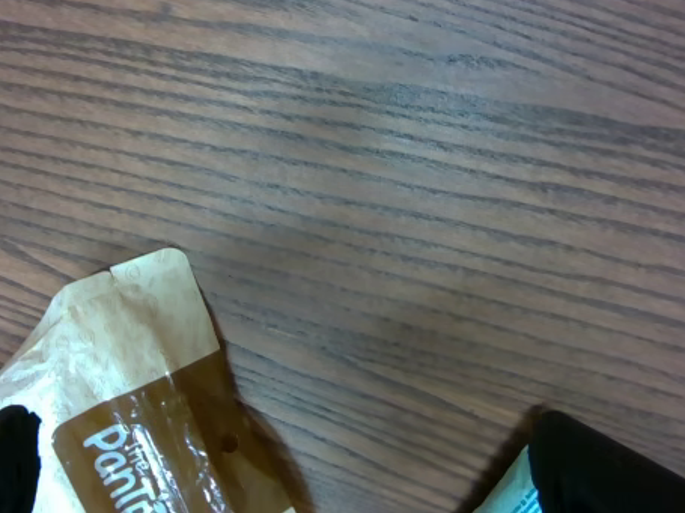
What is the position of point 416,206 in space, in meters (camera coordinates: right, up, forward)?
(0.026, 0.018, 0.179)

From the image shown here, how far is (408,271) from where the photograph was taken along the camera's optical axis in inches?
7.24

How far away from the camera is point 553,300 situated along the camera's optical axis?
0.613 feet

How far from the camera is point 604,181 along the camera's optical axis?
0.179 m

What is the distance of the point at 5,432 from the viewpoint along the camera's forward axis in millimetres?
79

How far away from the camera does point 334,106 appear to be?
0.172 metres

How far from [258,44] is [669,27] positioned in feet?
0.449

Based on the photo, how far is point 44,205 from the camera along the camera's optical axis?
17.7cm

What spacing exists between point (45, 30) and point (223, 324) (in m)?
0.125

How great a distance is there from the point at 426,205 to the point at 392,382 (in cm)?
6.9

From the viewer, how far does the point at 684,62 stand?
0.565 ft

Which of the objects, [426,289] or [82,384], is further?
[426,289]

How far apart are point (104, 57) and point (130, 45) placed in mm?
11

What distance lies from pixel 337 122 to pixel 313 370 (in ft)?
0.309

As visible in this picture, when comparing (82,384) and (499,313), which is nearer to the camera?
(82,384)

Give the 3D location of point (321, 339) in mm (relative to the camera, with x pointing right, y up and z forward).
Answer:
(-8, -32, 188)

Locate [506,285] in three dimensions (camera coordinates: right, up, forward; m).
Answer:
(0.060, -0.010, 0.185)

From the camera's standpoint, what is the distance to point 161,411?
166 mm

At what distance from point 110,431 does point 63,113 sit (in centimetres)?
11.6

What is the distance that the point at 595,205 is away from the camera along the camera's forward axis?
18.1cm
